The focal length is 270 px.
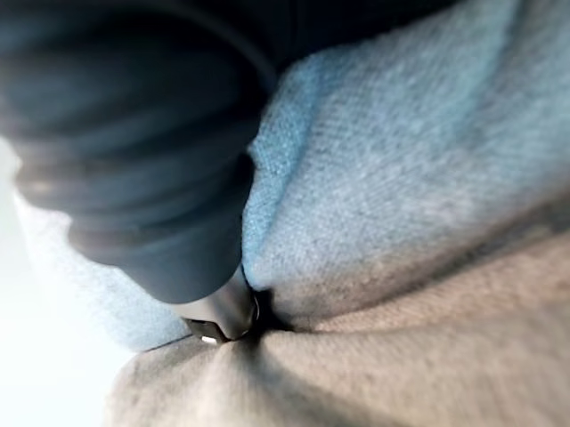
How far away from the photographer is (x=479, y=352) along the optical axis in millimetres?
43

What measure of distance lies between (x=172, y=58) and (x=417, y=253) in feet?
0.178

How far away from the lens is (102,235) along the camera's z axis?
0.179ft

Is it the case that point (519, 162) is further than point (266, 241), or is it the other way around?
point (266, 241)

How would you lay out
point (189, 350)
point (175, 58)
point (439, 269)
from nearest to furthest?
point (175, 58) < point (439, 269) < point (189, 350)

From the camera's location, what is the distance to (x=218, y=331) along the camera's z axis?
8.0 centimetres

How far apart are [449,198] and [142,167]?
52mm

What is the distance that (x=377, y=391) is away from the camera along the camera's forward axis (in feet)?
0.168

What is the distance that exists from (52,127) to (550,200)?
74 mm

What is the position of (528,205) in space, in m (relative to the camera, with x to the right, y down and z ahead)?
(0.041, -0.003, 0.043)

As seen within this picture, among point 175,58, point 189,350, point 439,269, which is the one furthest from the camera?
point 189,350

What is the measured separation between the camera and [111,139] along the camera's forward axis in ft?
0.122

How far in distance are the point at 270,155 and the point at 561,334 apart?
0.053 metres

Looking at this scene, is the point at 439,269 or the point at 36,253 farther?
the point at 36,253

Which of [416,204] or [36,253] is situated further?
[36,253]

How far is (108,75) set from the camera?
0.032 metres

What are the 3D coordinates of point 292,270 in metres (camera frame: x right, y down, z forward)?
(0.004, 0.011, 0.067)

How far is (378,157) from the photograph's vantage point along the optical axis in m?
0.051

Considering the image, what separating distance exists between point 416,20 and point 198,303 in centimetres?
7.2

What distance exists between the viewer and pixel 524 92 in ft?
0.128

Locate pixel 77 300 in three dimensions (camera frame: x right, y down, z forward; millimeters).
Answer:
(-72, 27, 96)

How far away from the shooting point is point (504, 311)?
0.044 m

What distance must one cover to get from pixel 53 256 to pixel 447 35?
0.113 metres
